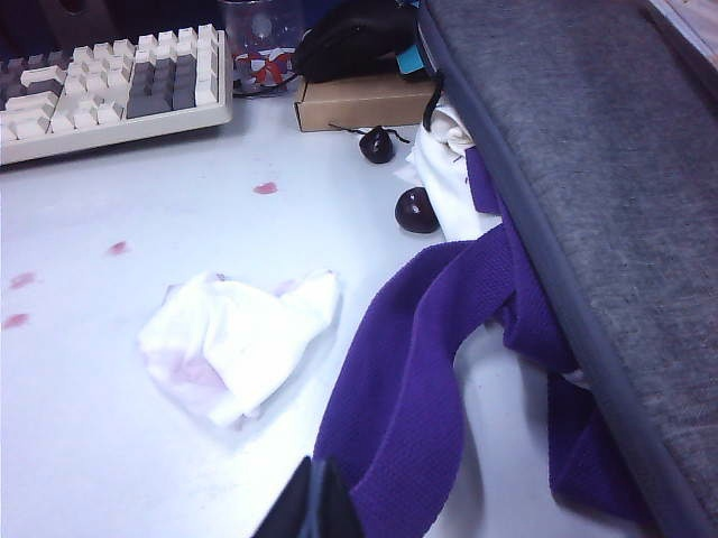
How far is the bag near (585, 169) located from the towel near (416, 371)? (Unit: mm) 117 mm
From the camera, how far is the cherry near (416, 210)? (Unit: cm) 32.8 cm
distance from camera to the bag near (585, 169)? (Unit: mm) 226 mm
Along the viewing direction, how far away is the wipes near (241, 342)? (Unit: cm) 27.8 cm
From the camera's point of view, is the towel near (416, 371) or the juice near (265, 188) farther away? the juice
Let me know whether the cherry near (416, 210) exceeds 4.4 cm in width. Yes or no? no
